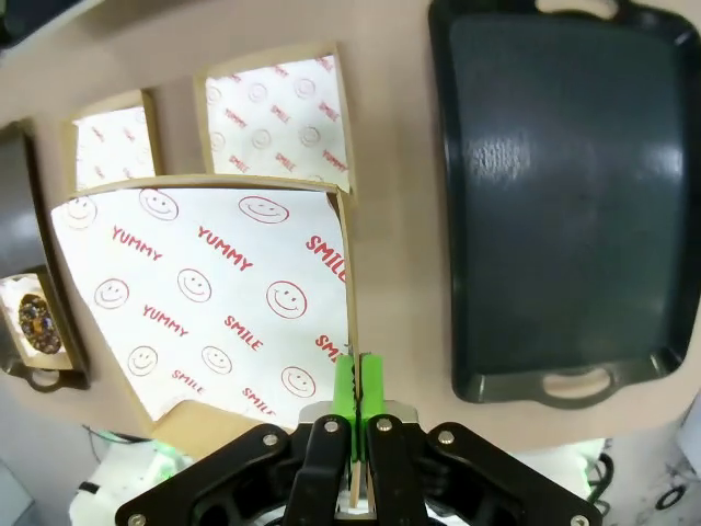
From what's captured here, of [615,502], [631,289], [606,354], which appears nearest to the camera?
[631,289]

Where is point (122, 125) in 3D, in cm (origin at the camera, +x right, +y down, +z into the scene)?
(-24.7, -15.8, 35.7)

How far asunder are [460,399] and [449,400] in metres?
0.042

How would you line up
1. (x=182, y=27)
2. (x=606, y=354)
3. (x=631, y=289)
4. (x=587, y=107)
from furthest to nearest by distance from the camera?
(x=606, y=354), (x=631, y=289), (x=182, y=27), (x=587, y=107)

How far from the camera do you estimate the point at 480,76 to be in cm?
30.1

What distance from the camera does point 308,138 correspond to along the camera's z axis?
1.122 feet

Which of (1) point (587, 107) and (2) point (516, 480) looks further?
(1) point (587, 107)

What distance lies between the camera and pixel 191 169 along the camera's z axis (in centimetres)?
36.7

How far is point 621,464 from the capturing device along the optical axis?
1.505 metres

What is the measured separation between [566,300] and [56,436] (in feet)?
9.326

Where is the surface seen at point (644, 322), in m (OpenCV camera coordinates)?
(0.325, 0.055, 0.354)

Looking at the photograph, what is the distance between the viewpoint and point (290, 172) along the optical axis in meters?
0.354

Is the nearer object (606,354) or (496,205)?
(496,205)

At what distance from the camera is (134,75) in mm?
339

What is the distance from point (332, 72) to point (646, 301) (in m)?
0.396

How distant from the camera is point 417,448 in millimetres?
97

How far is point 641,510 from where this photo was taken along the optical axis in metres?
1.641

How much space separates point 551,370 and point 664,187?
23.0cm

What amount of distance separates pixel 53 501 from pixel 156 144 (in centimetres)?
383.6

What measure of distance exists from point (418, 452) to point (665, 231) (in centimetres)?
38.9

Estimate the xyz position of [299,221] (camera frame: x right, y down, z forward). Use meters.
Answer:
(-0.018, -0.017, 0.135)

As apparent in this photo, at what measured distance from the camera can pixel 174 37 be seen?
322 mm

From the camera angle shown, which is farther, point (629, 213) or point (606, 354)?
point (606, 354)
